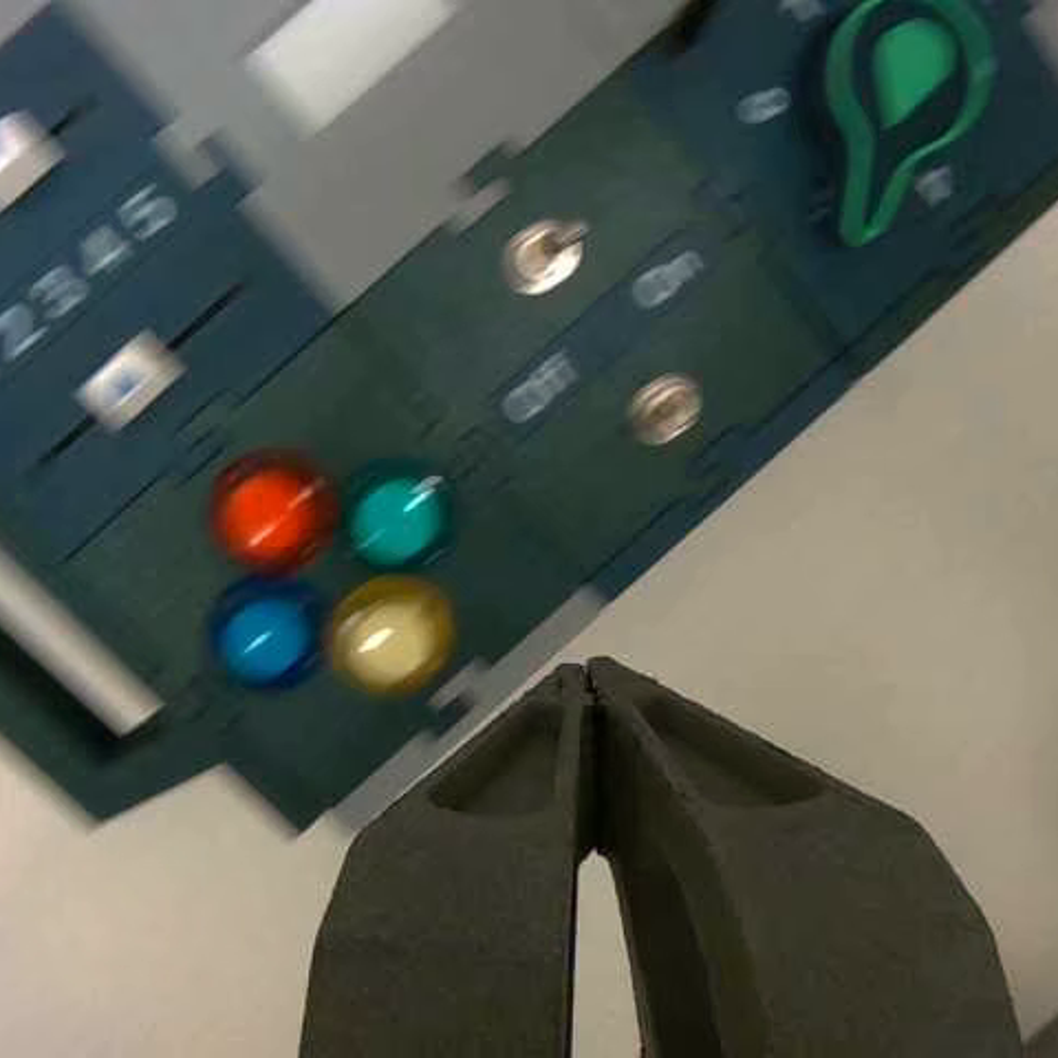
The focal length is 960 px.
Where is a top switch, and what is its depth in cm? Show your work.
Pixel: (547, 254)
Opposite edges: (503, 258), (583, 258)
Apparent size = 583 − 503 = 80 px
Real size ≈ 2.1 cm
Depth = focal length × real size ÷ apparent size = 960 × 2.1 ÷ 80 = 25.2 cm
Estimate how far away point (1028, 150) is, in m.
0.270
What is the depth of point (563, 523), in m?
0.268
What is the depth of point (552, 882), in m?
0.077
